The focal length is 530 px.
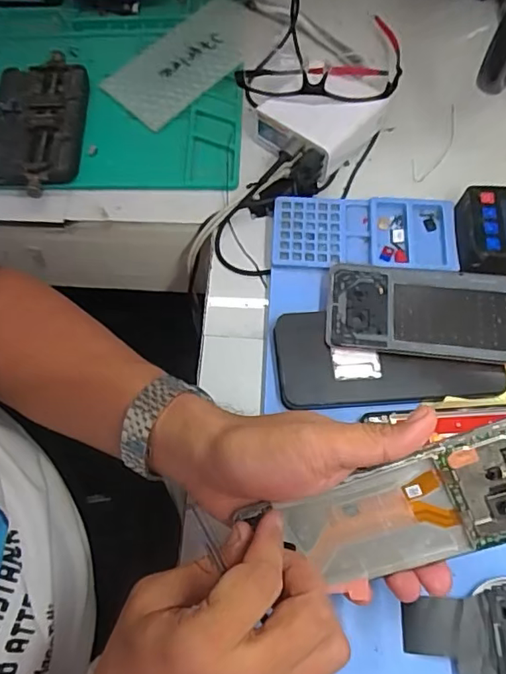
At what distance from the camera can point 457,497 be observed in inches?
11.24

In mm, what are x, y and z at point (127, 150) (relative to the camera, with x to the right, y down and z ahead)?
(-124, -179, 524)

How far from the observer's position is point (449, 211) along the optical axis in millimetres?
476

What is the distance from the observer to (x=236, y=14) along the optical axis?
0.589 metres

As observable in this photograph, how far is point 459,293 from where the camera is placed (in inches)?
16.99

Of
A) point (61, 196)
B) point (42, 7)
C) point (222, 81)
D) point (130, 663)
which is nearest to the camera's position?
point (130, 663)

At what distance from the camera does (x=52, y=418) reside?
1.203 ft

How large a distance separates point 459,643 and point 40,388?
319mm

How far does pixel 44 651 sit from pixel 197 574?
14.8 cm

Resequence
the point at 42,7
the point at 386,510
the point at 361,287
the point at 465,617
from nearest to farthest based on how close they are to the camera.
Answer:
the point at 386,510
the point at 465,617
the point at 361,287
the point at 42,7

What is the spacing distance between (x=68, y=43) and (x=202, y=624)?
1.999 feet

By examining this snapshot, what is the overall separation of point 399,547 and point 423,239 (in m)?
0.270

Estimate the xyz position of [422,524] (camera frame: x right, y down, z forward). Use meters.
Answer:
(0.093, 0.106, 0.296)

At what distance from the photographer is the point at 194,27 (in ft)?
1.893

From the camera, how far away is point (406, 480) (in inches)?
11.21

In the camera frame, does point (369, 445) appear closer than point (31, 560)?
Yes

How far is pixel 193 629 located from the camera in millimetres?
225

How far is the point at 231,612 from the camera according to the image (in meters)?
0.231

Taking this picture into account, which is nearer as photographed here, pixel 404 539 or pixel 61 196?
pixel 404 539

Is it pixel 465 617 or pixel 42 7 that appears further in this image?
pixel 42 7

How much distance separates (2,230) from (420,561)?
1.503ft

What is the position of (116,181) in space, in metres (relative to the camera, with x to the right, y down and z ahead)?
(-0.131, -0.145, 0.504)

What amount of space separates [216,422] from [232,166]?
303mm
